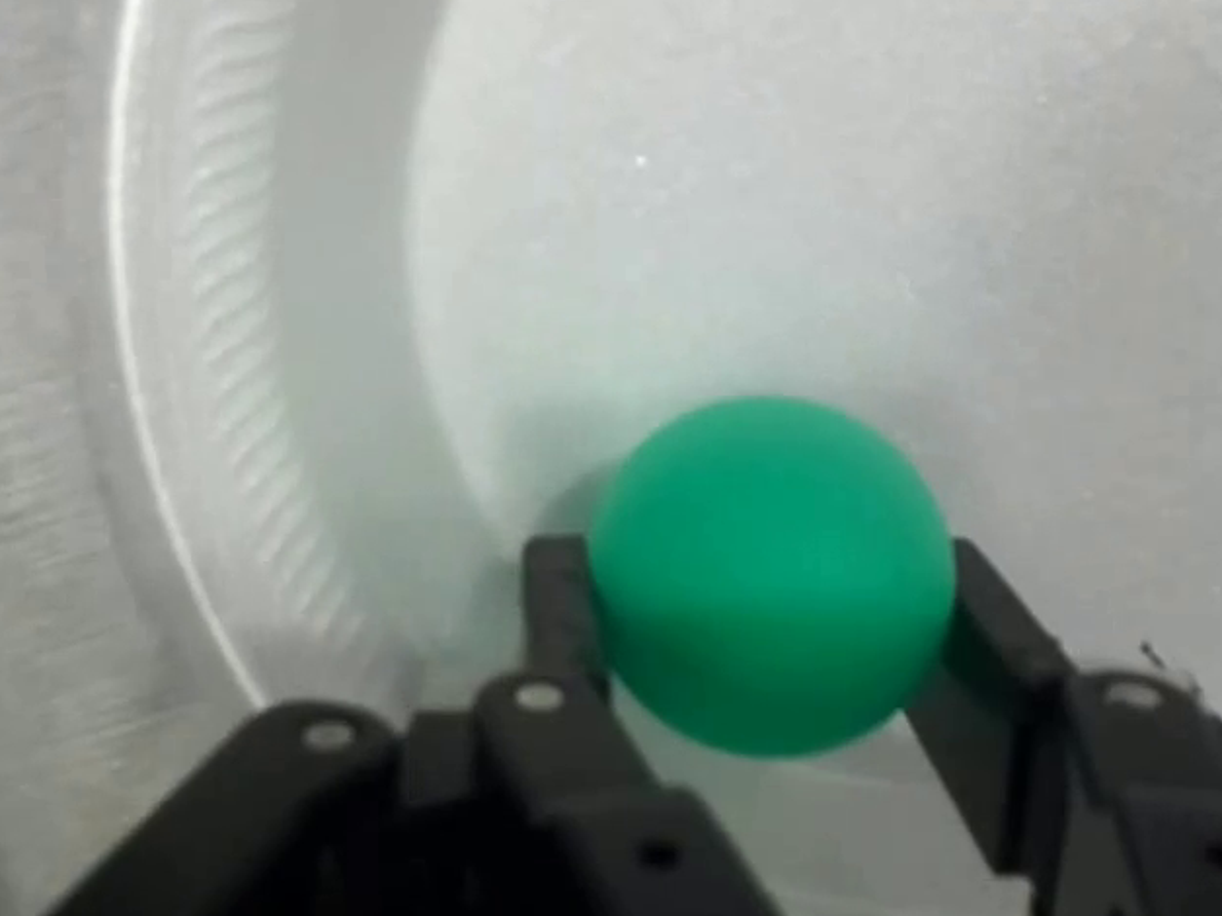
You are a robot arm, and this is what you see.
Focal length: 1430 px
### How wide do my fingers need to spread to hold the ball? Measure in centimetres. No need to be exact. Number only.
4

